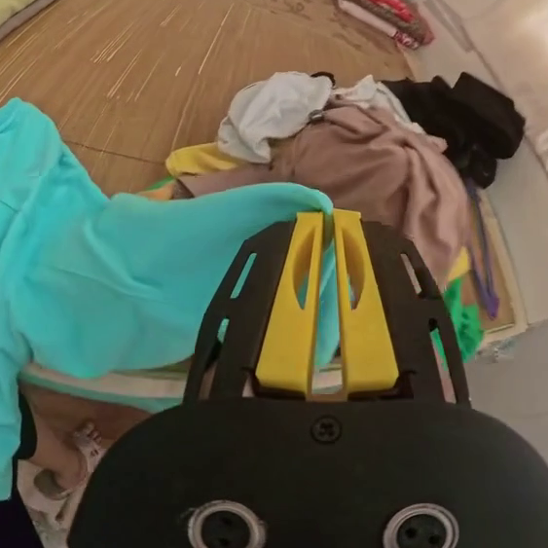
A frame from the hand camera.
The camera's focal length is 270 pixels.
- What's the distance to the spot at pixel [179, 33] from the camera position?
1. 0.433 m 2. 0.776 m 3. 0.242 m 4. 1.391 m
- 1.
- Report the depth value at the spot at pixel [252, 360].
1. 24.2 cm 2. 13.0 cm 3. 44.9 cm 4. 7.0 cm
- 4.
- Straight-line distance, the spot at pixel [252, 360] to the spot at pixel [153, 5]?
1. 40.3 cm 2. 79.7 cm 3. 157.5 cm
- 2.
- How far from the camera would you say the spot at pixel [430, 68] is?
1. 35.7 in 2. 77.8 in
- 1.
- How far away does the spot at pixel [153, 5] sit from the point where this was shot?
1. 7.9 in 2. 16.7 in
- 2.
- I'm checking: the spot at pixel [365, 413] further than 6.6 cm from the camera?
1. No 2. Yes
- 1.
